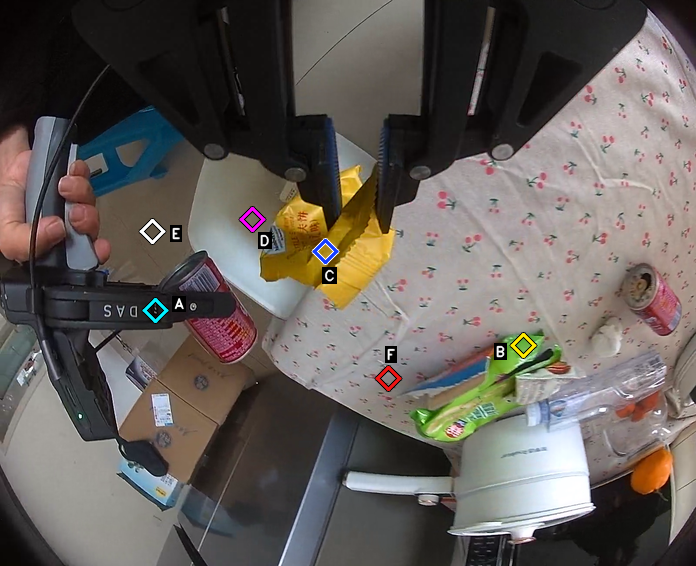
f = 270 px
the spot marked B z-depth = 23 cm
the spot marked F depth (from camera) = 33 cm
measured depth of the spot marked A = 12 cm
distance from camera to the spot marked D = 45 cm
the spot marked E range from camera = 74 cm
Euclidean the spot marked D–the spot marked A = 38 cm
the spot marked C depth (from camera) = 11 cm
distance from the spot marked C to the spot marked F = 27 cm
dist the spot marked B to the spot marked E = 109 cm
